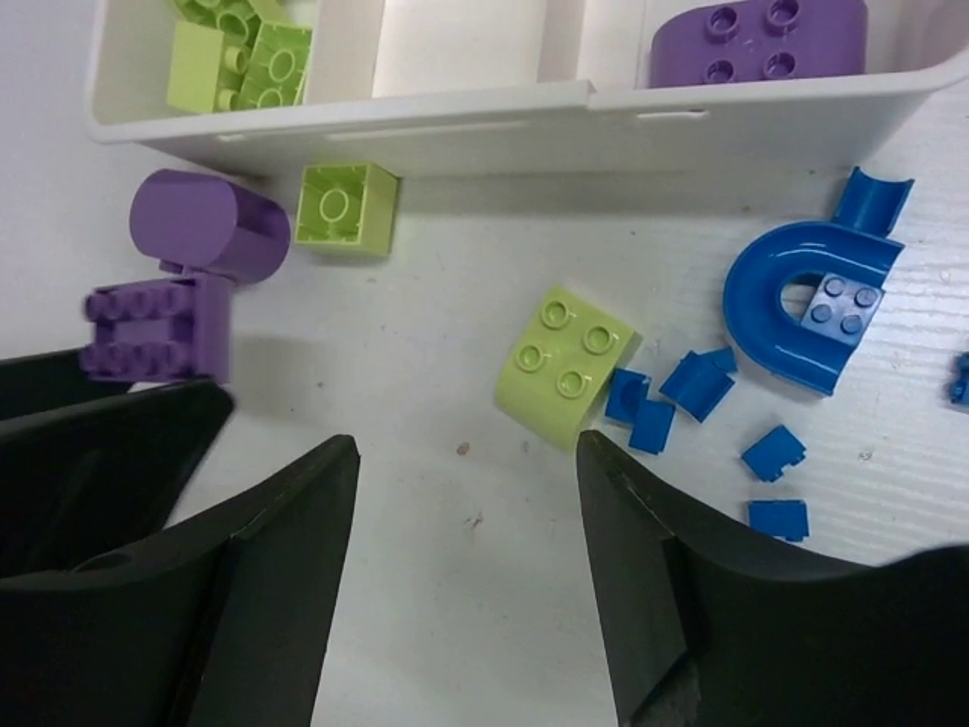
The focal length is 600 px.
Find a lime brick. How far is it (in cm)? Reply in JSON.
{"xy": [556, 371], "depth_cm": 19.2}
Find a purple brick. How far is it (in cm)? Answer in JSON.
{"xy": [754, 38], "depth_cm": 17.1}
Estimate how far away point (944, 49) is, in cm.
13.6
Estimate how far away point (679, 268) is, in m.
0.198
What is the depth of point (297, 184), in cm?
26.1
